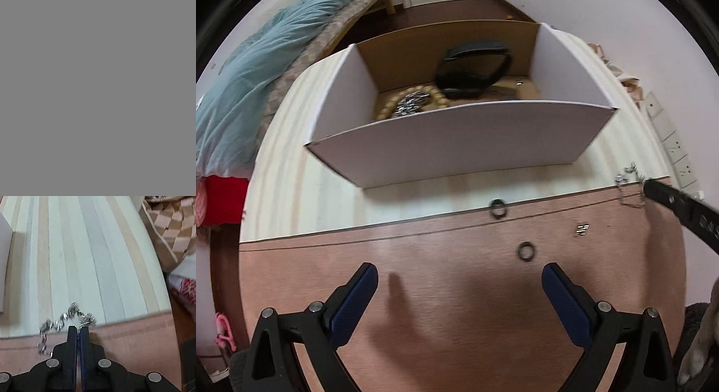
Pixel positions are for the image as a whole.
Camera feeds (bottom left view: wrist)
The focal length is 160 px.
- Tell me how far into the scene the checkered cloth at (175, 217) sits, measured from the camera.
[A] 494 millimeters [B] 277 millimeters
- [A] 494 millimeters
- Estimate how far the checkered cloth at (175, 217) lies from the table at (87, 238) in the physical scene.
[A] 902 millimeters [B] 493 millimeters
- [B] 493 millimeters
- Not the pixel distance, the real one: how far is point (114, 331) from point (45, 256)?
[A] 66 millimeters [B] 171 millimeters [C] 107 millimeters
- [C] 107 millimeters
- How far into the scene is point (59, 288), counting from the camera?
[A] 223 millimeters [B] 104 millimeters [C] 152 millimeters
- [C] 152 millimeters
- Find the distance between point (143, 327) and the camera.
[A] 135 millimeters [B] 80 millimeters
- [A] 135 millimeters
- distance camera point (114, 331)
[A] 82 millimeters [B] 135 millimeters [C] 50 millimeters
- [B] 135 millimeters
